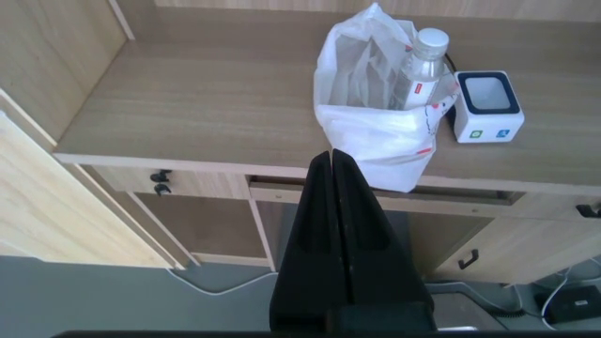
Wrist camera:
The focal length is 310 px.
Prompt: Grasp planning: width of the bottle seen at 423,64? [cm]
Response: 5 cm

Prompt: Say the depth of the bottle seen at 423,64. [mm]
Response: 365 mm

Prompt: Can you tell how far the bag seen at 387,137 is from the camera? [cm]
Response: 41 cm

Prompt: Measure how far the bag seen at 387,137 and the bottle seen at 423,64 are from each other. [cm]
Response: 10 cm

